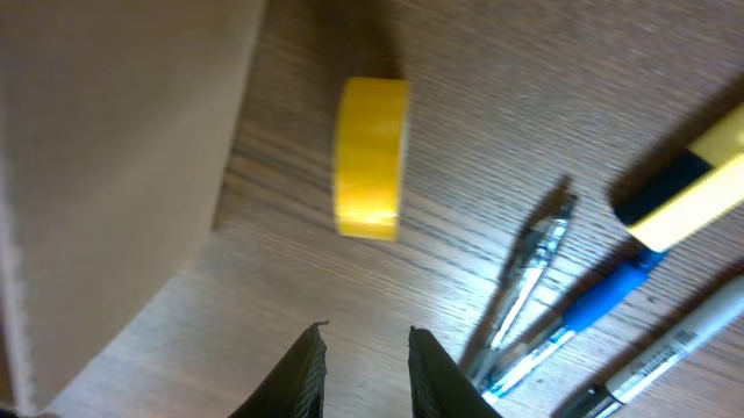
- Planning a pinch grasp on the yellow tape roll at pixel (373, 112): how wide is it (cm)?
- 2.0 cm
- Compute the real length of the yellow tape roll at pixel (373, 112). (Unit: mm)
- 52 mm
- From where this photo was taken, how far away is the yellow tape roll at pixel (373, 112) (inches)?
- 4.4 in
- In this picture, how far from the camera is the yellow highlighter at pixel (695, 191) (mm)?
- 132 mm
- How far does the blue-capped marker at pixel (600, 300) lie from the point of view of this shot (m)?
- 0.169 m
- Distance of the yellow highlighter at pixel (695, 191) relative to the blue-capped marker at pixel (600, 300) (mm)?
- 62 mm
